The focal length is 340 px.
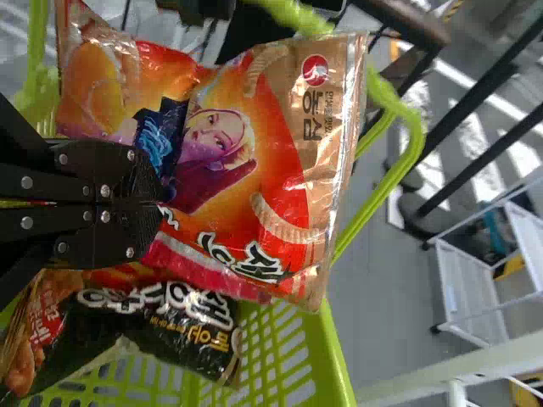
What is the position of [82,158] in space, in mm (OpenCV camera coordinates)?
(-67, -15, 115)

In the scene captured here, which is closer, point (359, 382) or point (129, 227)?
point (129, 227)

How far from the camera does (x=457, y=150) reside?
9.685ft

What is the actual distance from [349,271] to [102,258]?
5.056 feet

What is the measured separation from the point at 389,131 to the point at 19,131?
2.77 metres

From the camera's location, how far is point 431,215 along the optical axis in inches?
81.54

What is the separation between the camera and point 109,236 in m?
0.13

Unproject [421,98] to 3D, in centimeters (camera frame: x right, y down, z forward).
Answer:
(148.6, -105.1, 338.6)

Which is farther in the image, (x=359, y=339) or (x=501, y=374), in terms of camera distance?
(x=359, y=339)

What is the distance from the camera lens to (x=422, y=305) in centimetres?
163.5

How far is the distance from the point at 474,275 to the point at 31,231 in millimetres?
2118

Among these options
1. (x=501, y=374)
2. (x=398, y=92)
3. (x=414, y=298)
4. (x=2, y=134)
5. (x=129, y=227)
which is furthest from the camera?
(x=414, y=298)

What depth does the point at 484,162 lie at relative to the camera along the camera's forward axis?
5.593 feet

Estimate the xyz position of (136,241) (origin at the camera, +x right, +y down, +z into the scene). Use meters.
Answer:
(-0.059, 0.017, 0.142)

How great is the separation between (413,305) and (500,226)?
34.40 inches

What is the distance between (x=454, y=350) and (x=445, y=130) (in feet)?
3.65

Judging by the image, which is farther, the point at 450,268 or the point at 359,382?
the point at 450,268

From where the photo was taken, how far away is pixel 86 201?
4.56 inches

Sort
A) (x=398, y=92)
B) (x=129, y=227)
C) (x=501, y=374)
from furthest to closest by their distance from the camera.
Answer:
(x=398, y=92) > (x=501, y=374) > (x=129, y=227)

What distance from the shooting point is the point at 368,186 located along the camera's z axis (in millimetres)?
2075

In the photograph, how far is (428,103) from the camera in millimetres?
3387

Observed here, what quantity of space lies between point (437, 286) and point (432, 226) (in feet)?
1.28

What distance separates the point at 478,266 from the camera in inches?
74.40
